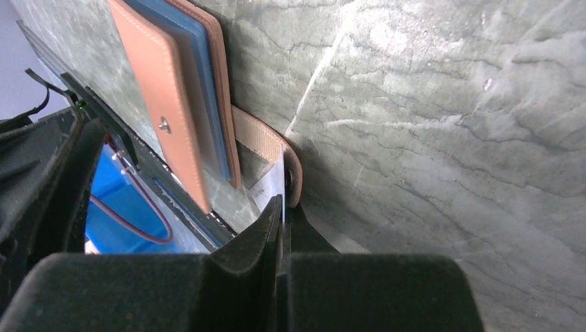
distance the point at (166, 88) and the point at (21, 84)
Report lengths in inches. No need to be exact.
Estimated: 27 in.
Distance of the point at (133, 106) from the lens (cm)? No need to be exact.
It's roughly 29 cm from the lens.
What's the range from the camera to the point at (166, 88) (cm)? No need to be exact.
I'd estimate 13 cm.
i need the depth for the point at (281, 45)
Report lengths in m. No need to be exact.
0.10 m.
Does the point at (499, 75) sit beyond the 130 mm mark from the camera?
No.
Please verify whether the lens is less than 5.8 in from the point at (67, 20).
No.
